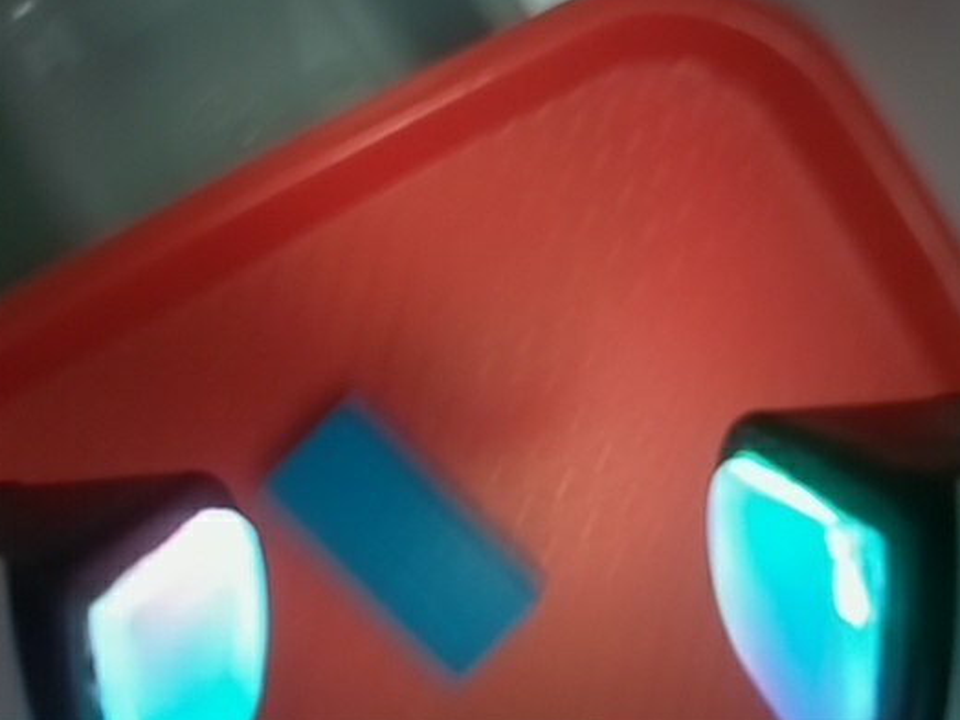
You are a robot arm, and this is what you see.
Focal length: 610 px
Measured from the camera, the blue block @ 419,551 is 13.7 centimetres away.
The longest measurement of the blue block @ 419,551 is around 6.4 centimetres.
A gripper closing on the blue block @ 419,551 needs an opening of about 2.8 centimetres.
